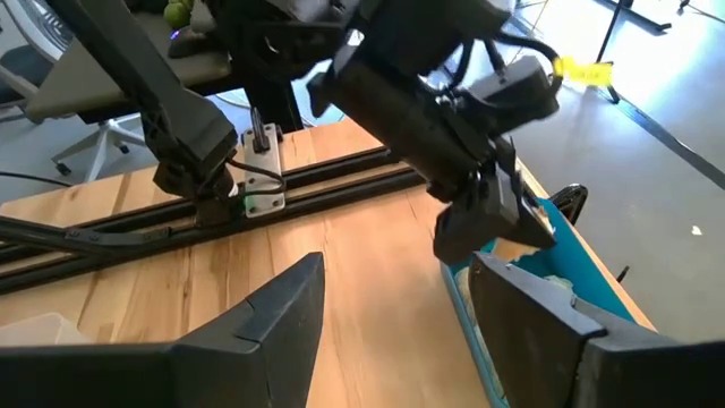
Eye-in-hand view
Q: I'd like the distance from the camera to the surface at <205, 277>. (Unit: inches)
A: Around 17.4 in.
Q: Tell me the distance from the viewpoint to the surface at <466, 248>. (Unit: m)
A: Approximately 0.237 m.
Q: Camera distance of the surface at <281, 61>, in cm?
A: Estimated at 23.6 cm.
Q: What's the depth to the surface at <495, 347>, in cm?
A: 8.8 cm.
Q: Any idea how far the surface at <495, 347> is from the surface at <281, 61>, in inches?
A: About 8.4 in apart.
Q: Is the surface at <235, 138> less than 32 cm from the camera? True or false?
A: False
